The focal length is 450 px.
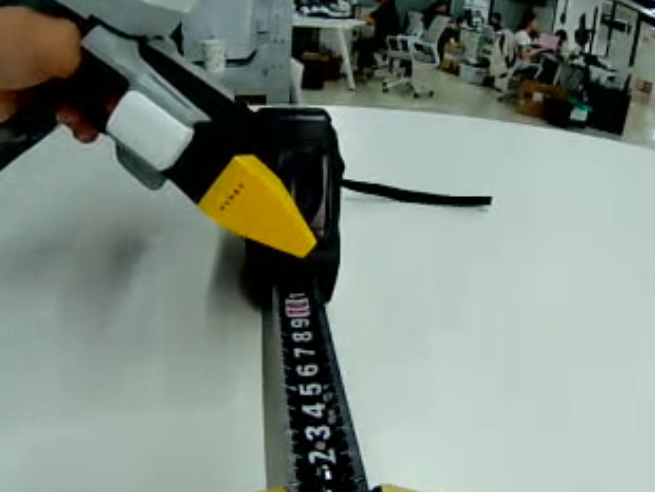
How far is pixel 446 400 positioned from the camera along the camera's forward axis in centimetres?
17.5

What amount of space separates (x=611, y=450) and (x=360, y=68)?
503.0cm

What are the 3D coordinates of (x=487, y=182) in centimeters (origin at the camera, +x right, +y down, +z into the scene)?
(14.6, -6.0, 39.1)

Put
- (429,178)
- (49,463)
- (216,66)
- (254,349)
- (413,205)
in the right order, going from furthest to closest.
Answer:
(216,66), (429,178), (413,205), (254,349), (49,463)

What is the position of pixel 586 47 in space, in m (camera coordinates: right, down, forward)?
(3.246, -2.599, 4.596)

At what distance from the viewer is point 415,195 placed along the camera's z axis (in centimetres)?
33.7

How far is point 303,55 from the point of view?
439.5 centimetres

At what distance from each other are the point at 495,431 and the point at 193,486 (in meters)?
0.12

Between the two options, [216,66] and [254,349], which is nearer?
[254,349]

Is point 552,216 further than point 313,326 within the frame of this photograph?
Yes

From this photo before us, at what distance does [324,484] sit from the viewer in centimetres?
11.2

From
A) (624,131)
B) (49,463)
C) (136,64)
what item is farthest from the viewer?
(624,131)

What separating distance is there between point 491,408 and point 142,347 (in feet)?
0.52

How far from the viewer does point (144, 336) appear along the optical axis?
0.643 feet

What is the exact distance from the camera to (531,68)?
4.43 meters

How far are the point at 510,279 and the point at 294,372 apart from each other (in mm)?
161

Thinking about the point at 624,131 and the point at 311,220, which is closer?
the point at 311,220

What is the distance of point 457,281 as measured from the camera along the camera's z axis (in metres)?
0.25

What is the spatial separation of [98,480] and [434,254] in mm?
223

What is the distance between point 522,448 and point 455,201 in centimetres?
21.7

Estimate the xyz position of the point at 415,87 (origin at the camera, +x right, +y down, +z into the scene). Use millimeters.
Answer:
(897, -1658, 4383)

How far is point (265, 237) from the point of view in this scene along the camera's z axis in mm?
185

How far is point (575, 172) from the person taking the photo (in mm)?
455
